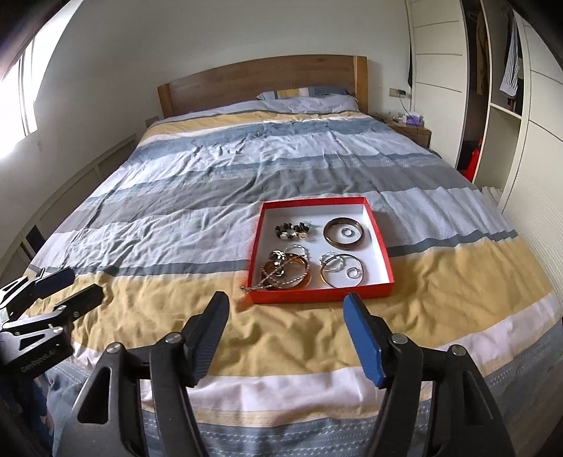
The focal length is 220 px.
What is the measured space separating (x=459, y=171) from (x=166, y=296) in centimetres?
184.1

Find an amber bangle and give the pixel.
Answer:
(302, 279)

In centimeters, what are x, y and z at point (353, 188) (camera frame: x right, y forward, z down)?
(16.2, 50.0, -12.5)

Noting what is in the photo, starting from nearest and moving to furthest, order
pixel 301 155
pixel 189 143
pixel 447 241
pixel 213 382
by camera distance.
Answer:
pixel 213 382 < pixel 447 241 < pixel 301 155 < pixel 189 143

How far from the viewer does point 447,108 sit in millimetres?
1057

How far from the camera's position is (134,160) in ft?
3.333

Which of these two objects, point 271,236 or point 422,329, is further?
point 271,236

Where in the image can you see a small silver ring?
(346, 231)

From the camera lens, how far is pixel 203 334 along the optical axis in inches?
3.01

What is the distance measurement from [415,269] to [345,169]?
1.222 ft

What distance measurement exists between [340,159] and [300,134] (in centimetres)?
38.2

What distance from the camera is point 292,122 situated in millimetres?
1153

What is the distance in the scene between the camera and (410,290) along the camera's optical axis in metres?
0.285

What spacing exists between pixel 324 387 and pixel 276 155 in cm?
70.0

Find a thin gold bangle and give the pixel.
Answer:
(329, 281)

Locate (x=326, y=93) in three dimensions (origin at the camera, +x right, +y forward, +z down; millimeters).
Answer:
(312, 1414, -1159)

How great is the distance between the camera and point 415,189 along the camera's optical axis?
471 millimetres

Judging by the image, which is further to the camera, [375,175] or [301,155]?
[301,155]

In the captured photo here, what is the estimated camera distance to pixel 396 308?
0.266 m

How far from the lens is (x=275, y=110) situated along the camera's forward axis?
1.341 meters
